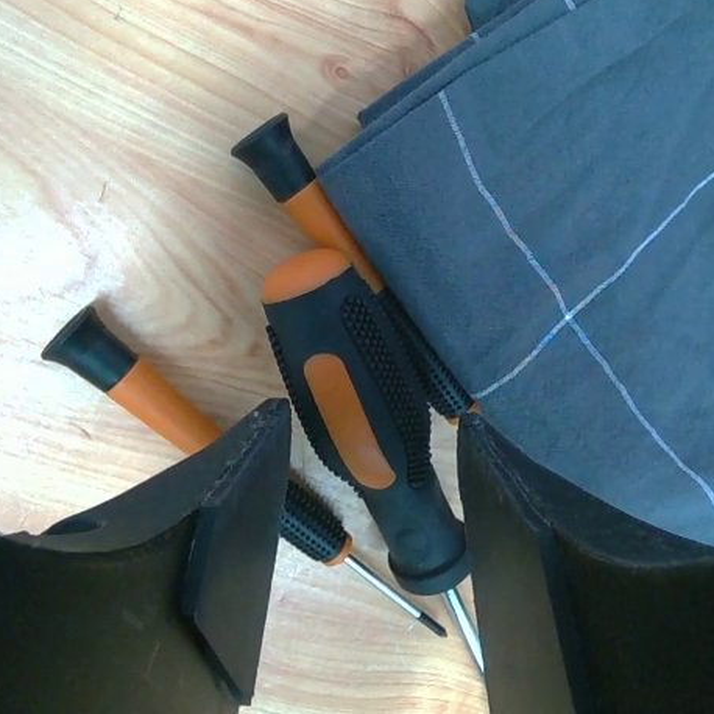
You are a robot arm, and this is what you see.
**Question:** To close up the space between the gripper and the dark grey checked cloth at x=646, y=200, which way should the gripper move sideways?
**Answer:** right

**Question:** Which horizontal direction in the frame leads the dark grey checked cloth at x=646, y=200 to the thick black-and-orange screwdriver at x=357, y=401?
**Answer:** left

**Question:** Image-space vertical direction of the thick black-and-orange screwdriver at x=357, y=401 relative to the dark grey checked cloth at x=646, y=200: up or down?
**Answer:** down

